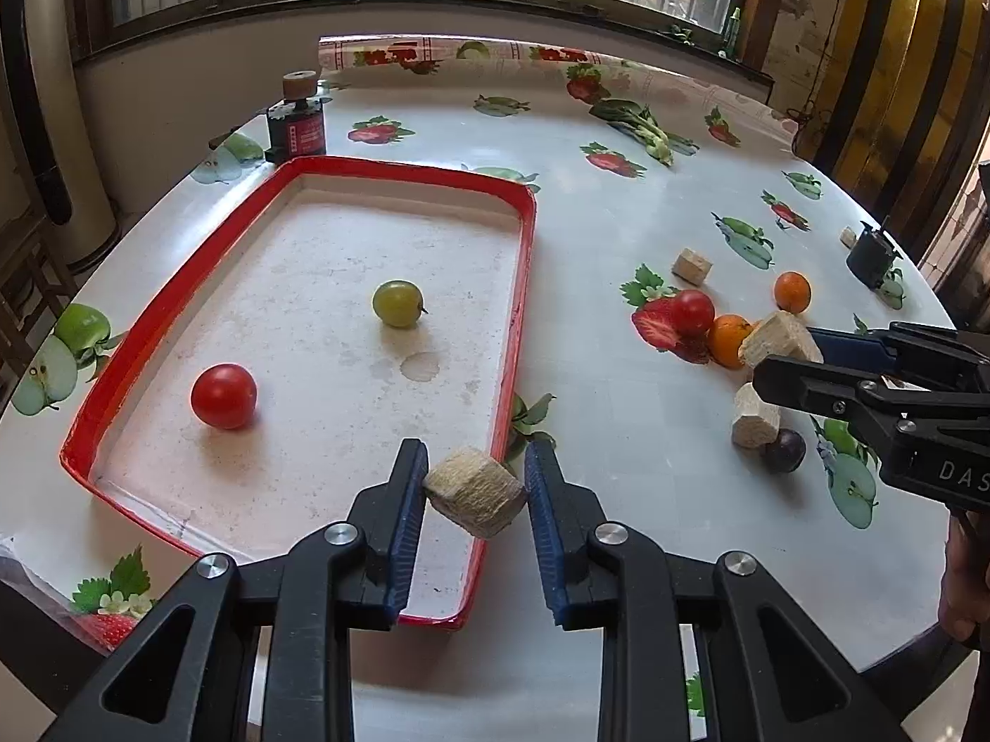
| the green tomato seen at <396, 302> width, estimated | 3 centimetres |
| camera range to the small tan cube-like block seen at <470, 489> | 11 centimetres |
